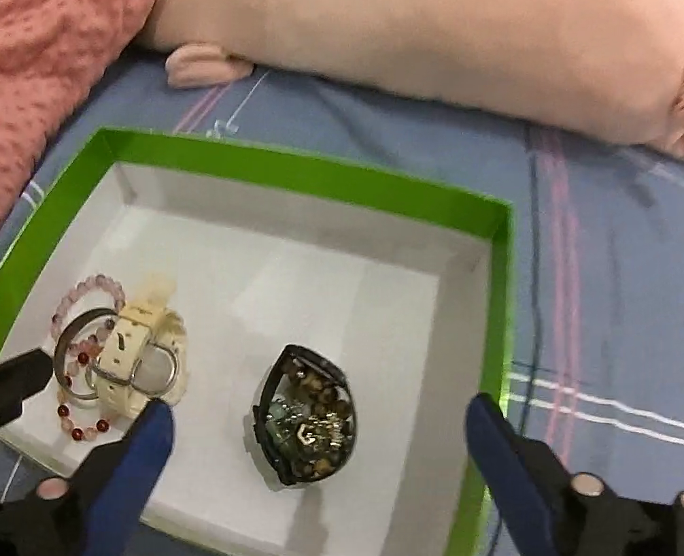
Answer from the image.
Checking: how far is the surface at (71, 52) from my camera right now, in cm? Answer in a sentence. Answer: The range from the camera to the surface at (71, 52) is 31.0 cm.
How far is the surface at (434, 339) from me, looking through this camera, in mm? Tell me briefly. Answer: The surface at (434, 339) sits 257 mm from the camera.
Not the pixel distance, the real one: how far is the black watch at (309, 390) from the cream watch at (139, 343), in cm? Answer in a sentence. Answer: Measured in 3D, the distance from the black watch at (309, 390) to the cream watch at (139, 343) is 9.1 cm.
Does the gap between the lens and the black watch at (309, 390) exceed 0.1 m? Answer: Yes
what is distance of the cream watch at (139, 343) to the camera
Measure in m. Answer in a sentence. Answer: The distance between the lens and the cream watch at (139, 343) is 0.186 m.
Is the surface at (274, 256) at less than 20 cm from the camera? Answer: No
